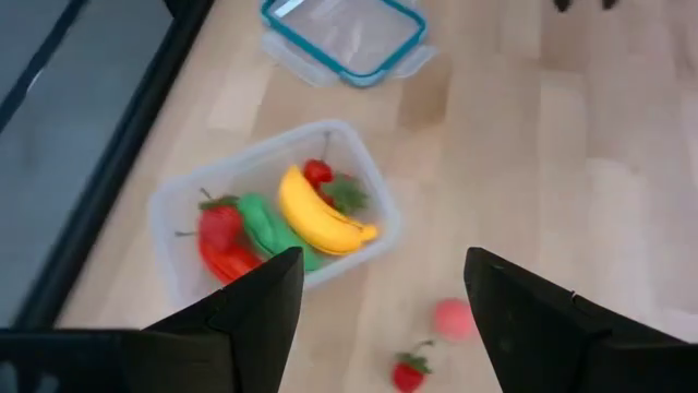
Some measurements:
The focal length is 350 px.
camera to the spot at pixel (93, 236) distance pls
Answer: about 30.6cm
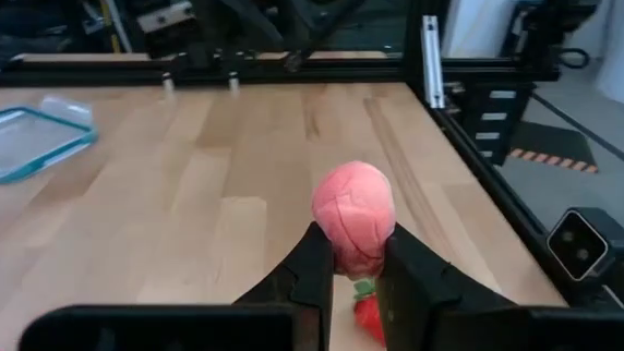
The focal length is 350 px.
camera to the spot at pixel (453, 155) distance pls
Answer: about 43.9cm
